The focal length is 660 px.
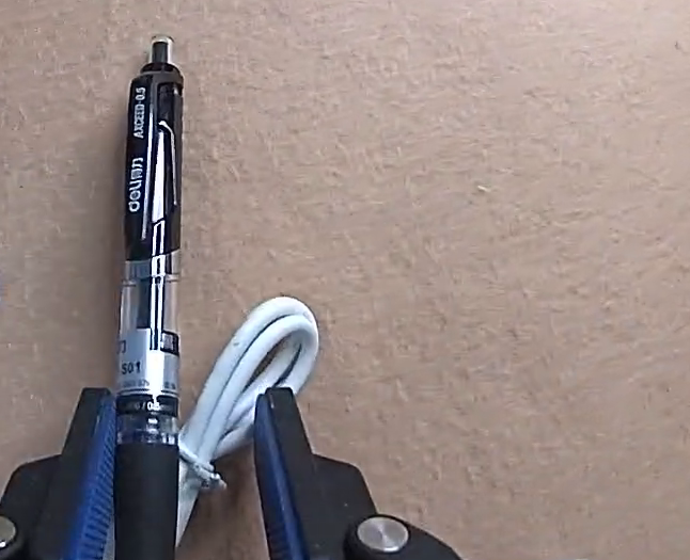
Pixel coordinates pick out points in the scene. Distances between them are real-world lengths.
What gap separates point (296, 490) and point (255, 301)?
6.1cm

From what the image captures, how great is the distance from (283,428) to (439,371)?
52 mm

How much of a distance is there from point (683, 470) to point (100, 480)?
143 mm

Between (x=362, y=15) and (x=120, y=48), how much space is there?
0.06 meters

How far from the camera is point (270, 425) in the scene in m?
0.11

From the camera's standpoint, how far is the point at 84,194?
0.14 m

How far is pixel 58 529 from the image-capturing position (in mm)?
73

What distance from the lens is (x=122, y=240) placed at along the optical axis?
14.1 centimetres

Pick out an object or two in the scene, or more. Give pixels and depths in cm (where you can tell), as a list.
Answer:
- white cable (245, 372)
- black pen (150, 308): 12.4 cm

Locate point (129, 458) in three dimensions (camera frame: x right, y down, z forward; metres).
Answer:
(-0.038, 0.033, 0.112)

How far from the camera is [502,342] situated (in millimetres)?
151

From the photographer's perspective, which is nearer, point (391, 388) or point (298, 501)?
point (298, 501)

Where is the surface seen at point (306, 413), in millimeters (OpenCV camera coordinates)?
(-8, 29, 141)

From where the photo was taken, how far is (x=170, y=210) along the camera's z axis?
0.428 ft

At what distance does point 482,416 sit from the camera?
14.7 centimetres

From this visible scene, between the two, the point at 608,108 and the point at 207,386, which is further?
the point at 608,108

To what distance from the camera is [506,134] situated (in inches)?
6.39
